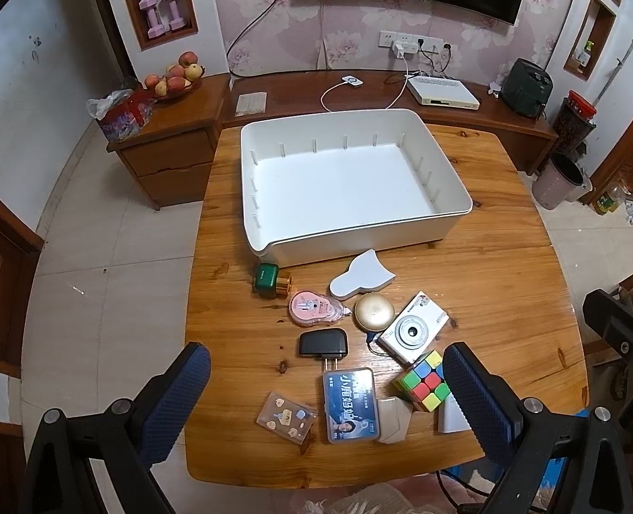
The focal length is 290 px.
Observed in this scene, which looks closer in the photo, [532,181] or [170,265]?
[170,265]

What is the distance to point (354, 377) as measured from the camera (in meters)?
0.342

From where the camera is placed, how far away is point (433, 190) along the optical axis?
51.0 cm

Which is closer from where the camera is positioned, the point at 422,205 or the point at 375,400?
the point at 375,400

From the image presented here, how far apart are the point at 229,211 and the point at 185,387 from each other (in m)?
0.442

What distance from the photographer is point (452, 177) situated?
0.448 metres

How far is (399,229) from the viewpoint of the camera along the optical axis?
398 millimetres

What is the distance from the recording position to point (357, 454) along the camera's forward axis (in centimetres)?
32.6

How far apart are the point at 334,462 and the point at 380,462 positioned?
0.213 feet

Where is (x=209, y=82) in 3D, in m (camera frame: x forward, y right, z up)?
(1.016, -0.471, 0.760)

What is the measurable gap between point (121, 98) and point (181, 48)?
0.374 meters

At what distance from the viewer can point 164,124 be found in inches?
35.21

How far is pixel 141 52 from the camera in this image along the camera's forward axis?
32.88 inches

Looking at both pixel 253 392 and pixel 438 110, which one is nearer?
pixel 253 392

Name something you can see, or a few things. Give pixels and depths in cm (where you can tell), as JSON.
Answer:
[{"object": "pink tape dispenser", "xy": [312, 309], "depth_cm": 40.2}, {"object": "tabletop", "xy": [500, 279], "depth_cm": 43.8}, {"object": "white block", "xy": [451, 419], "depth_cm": 32.1}, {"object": "small clear box", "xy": [286, 419]}, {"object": "white bin", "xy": [416, 230], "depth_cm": 41.3}, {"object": "green bottle", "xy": [270, 275], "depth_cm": 40.9}]

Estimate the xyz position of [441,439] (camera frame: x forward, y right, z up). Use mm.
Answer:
(329, 183, -267)

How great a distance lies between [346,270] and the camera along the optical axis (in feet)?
1.468

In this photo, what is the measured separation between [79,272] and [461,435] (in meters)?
1.731
